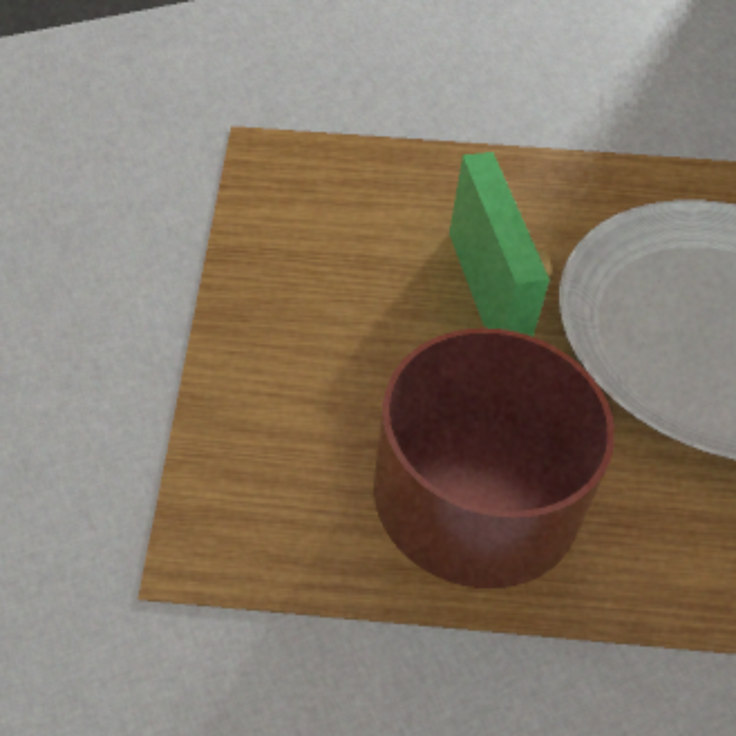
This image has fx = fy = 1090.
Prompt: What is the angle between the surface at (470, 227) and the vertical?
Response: Approx. 0°

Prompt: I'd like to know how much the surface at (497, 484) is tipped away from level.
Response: Approx. 0°

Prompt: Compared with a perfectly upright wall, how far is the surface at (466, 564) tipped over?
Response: Approx. 1°

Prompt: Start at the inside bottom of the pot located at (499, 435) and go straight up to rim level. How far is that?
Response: Approx. 2.9 in

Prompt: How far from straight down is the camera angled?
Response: Approx. 38°

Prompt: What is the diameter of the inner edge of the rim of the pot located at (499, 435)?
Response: Approx. 4.5 in

